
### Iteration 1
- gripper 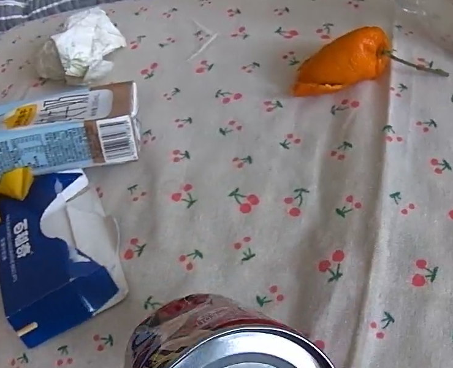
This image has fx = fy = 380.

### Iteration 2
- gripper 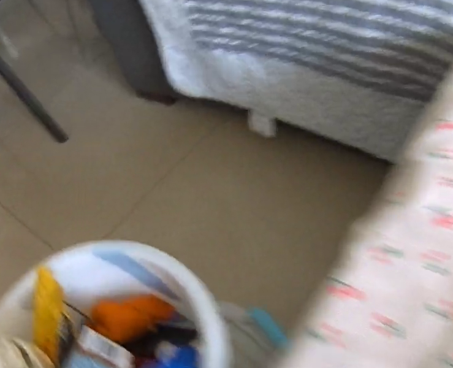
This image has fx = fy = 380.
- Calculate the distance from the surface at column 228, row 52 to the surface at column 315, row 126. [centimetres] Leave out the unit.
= 18.1
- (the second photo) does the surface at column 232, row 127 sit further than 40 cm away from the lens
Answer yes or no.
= Yes.
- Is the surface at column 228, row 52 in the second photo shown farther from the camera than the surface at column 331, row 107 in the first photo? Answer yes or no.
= Yes.
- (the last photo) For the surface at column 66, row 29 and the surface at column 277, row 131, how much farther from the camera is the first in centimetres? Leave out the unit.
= 78.2
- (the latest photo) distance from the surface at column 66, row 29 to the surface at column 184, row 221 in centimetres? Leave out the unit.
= 126.7
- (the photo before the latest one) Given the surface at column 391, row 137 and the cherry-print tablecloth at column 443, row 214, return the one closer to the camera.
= cherry-print tablecloth at column 443, row 214
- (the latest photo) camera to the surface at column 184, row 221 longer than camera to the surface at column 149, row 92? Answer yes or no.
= No.
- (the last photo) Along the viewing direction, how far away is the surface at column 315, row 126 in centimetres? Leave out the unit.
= 69.9
